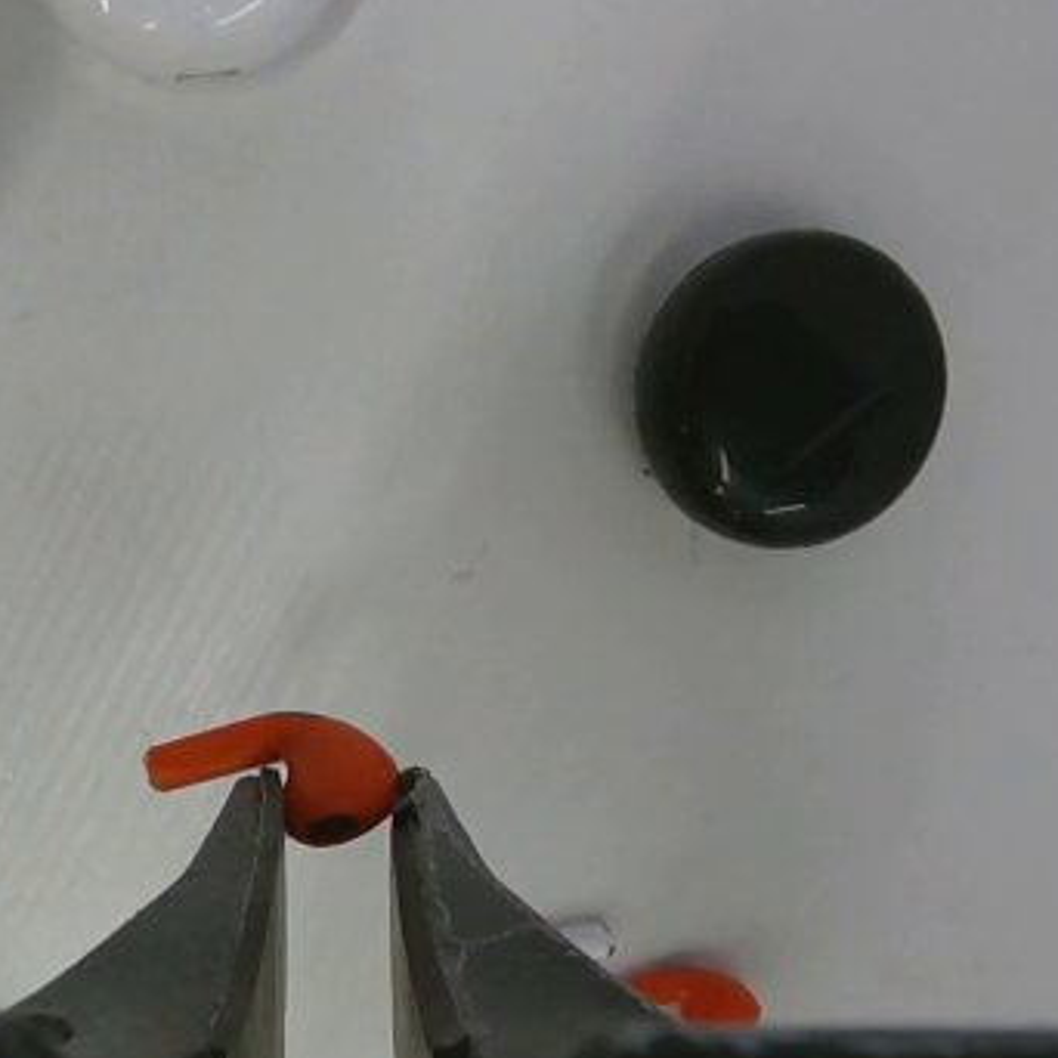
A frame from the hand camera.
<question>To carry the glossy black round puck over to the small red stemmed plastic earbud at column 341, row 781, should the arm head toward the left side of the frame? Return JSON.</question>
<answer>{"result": "yes"}</answer>
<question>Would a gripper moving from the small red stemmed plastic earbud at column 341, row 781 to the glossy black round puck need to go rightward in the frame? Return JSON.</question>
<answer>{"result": "yes"}</answer>
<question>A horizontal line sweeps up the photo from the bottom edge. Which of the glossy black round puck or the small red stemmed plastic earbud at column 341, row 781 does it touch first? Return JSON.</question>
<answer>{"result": "the small red stemmed plastic earbud"}</answer>
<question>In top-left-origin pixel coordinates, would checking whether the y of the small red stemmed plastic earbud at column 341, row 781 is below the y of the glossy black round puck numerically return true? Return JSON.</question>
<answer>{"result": "no"}</answer>
